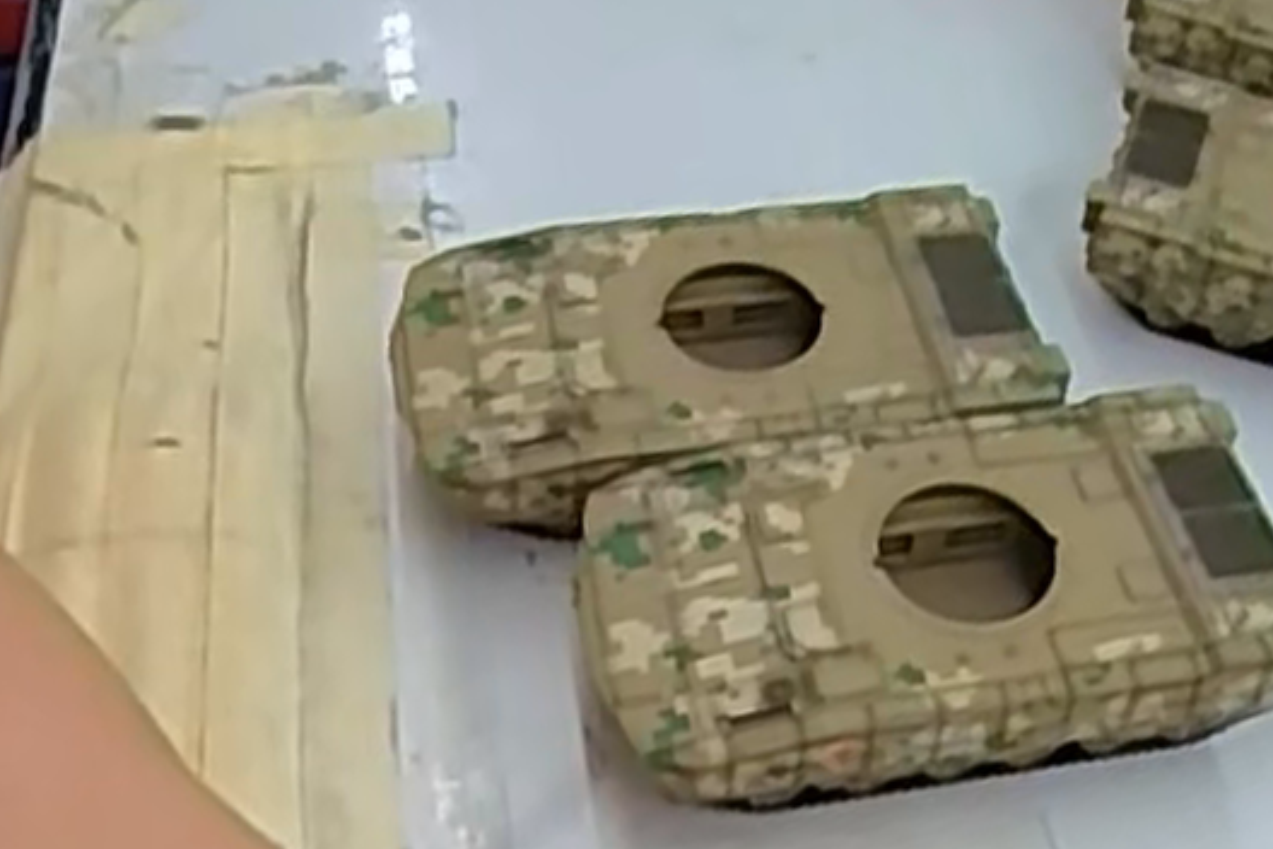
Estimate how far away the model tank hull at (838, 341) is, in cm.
30.0
